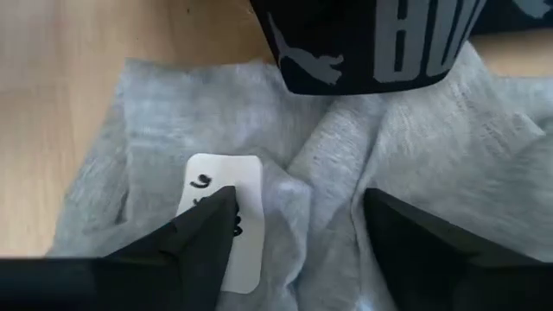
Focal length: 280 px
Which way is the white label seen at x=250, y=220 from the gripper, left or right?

Left.

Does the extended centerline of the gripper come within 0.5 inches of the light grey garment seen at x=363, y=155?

No.

